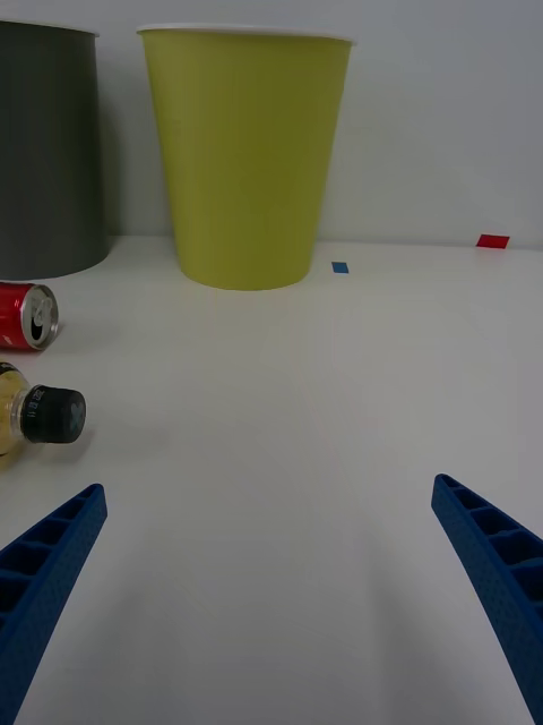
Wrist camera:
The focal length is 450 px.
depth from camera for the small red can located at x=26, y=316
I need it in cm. 33.6cm
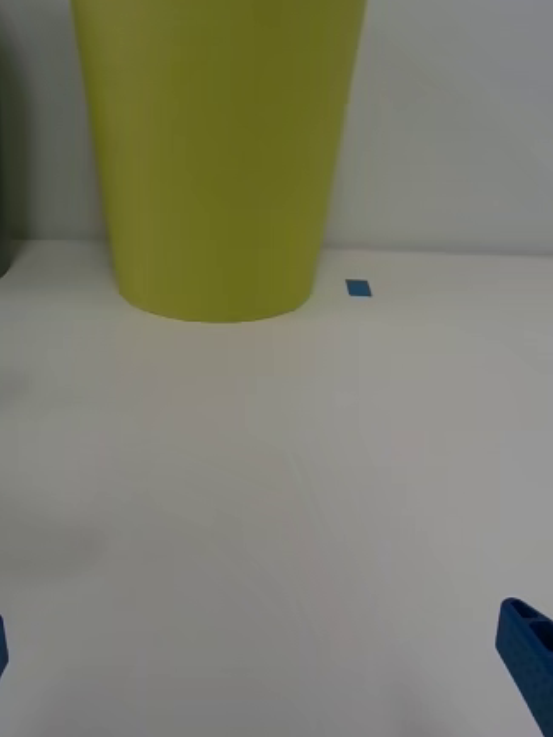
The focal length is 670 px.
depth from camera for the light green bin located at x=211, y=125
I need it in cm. 41.4cm
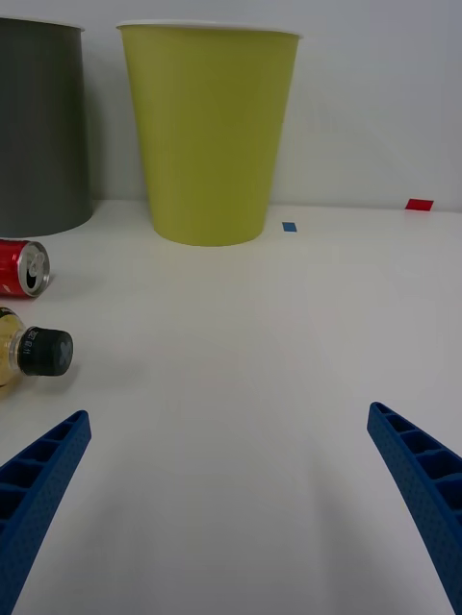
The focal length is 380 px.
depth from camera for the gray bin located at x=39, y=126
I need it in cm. 42.5cm
